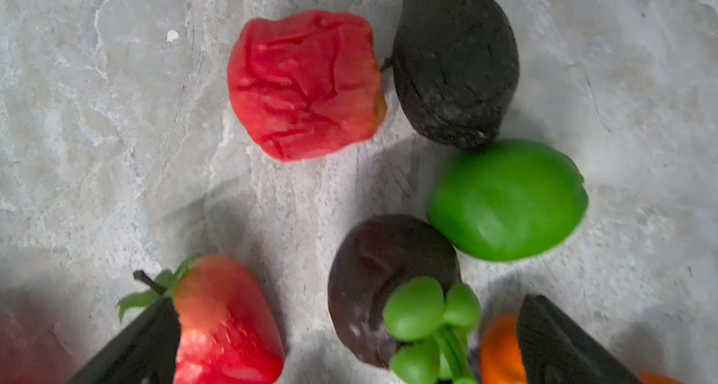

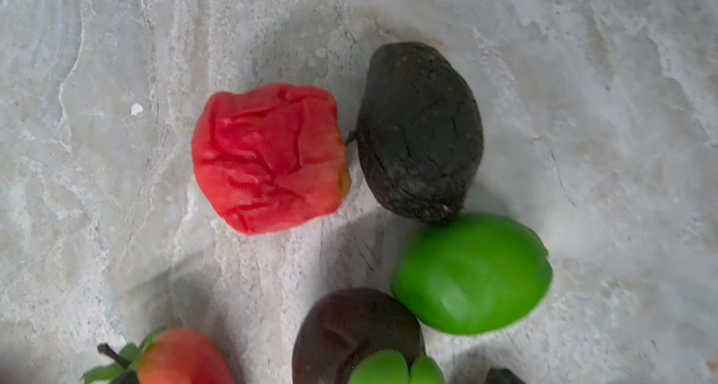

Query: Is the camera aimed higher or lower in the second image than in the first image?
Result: higher
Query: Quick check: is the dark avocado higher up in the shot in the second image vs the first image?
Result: no
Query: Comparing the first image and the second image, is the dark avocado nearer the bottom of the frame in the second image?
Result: yes
